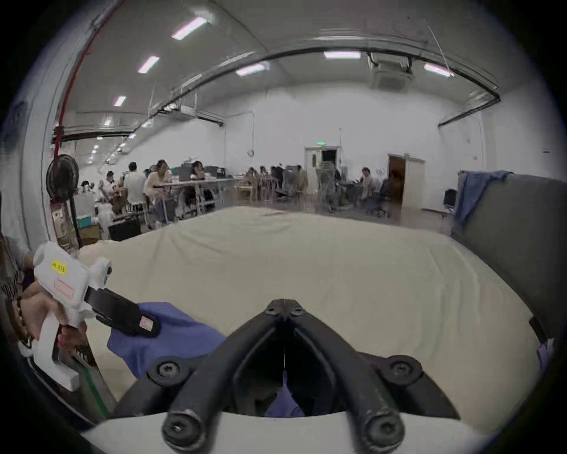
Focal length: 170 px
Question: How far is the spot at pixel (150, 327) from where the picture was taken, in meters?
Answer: ~0.245 m.

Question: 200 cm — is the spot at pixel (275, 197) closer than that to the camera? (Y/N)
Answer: N.

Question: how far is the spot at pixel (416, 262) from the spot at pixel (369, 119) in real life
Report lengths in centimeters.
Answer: ~713.9 cm.

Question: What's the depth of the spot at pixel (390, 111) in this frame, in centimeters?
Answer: ~481.8 cm.

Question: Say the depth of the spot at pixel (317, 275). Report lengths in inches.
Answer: ~20.0 in.

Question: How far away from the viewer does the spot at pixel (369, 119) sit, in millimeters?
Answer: ~5304 mm.

